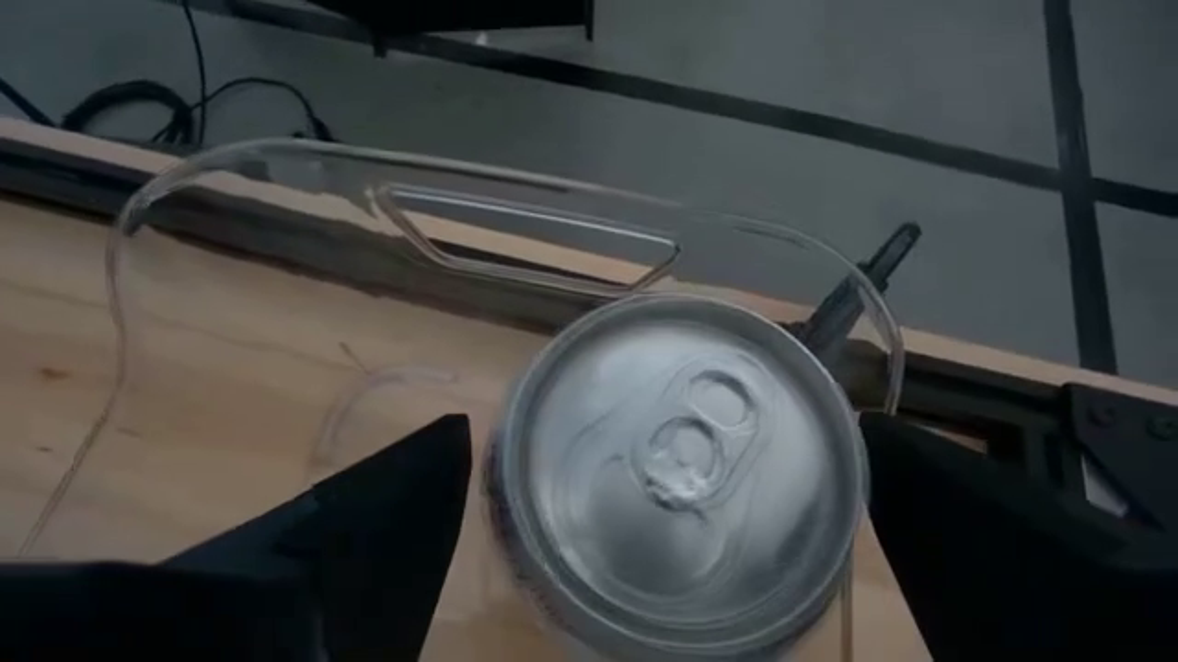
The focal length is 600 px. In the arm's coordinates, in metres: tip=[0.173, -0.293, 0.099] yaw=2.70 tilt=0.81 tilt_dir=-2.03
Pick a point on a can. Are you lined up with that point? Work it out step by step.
Can: pixel (676, 467)
Where the gripper would land, going straight down: (652, 436)
Gap right in the image ≈ 0.002 m
Gap up in the image ≈ -0.009 m
Image right, in the arm's axes = (cos(yaw), sin(yaw)) = (cos(2.70), sin(2.70)) = (-0.904, 0.427)
Image up, in the arm's axes = (-sin(yaw), cos(yaw)) = (-0.427, -0.904)
Move = gap right * image right + gap up * image up = 0.002 * (-0.904, 0.427) + (-0.009) * (-0.427, -0.904) = (0.002, 0.009) m
Goal = tip + move = (0.173, -0.293) + (0.002, 0.009) = (0.175, -0.284) m
Distance to move = sqrt(0.002^2 + 0.009^2) = 0.009 m
Lined up (within 0.02 m)? 0.009 < 0.02, so yes
